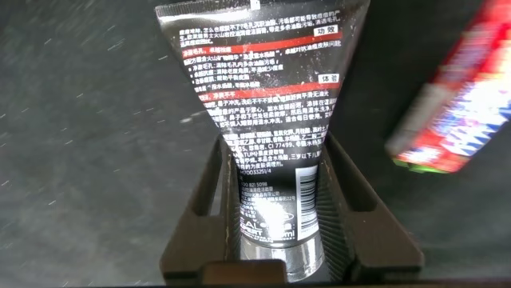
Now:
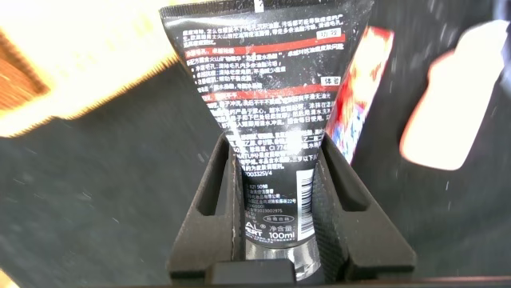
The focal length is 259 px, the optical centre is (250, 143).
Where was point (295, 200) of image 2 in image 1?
moved
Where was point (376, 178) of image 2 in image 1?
[484, 167]
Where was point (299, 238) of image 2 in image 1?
moved
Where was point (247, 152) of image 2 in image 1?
moved
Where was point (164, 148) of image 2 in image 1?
[112, 95]
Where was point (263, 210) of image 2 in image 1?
moved
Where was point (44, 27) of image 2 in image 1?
out of view
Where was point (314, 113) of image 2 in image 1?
moved
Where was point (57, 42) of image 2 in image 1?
out of view
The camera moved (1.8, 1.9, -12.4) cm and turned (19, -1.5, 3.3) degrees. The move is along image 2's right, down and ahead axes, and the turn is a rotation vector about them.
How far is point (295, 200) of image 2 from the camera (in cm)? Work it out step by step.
Match in image 1: it moved, so can't triangulate
Depth ≈ 10.3 cm
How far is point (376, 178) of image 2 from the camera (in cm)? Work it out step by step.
Match in image 1: (484, 167)
Lens distortion: small
Corrected for the turn = (484, 167) rotated by (-19, 1.5, -3.3) degrees = (521, 246)
Shift in x = 521 - 376 = 145 px
Pixels from centre = 521 - 250 = 271 px
Depth = (focal length * move right - pixels from centre * move ahead) / shift = (259 * 1.8 - 271 * (-12.4)) / 145 = (466.2 - (-3360.4)) / 145 = 3826.6 / 145 = 26.4 cm
